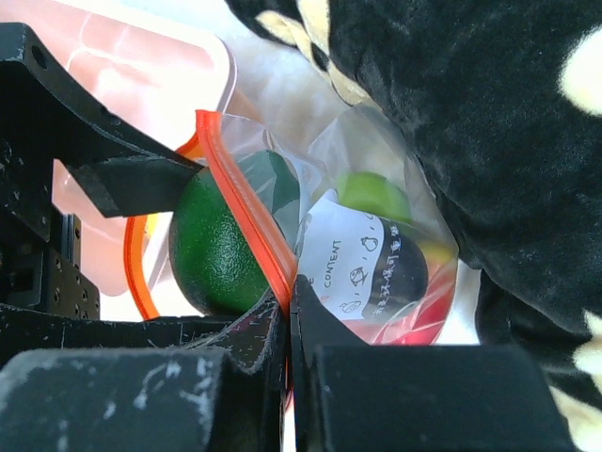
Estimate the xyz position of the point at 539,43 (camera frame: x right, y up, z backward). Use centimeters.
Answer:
(10.8, 8.4, -16.5)

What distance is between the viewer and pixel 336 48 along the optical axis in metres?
0.280

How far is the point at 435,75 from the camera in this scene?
0.208 m

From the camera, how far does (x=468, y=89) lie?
0.641 feet

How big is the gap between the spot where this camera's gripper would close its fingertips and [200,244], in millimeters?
43

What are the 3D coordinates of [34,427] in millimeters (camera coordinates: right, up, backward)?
(-21, -16, -29)

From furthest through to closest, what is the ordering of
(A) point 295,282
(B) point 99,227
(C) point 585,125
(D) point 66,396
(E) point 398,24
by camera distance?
(B) point 99,227 > (E) point 398,24 > (C) point 585,125 > (A) point 295,282 > (D) point 66,396

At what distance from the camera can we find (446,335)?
338 mm

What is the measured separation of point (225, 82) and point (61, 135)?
131 mm

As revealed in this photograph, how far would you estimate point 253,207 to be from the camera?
0.458ft

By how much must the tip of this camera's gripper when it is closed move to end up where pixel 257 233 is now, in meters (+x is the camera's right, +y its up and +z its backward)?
(-0.012, 0.019, 0.017)

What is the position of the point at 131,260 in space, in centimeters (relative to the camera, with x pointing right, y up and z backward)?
(-10.2, -1.9, -22.1)

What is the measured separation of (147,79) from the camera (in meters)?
0.422

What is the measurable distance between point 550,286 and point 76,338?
0.223 meters

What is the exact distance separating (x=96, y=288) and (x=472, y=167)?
0.707 ft

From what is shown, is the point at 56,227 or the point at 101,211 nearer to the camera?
the point at 56,227

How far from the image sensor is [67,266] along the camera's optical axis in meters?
0.152

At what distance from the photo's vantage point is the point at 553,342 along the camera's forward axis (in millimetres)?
218

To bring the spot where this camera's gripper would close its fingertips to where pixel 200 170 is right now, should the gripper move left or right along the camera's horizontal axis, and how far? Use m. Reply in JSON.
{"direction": "left", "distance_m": 0.045}

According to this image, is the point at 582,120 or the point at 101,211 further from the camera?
the point at 101,211

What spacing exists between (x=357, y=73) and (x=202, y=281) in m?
0.199

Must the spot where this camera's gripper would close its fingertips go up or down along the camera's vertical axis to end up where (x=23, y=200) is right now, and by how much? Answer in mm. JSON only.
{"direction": "up", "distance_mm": 30}

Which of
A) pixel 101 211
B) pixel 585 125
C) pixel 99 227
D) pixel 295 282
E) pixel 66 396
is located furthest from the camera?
pixel 99 227

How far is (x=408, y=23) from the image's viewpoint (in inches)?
8.33

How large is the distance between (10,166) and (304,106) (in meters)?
0.304

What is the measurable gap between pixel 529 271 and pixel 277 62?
319 mm

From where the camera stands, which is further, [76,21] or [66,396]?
[76,21]
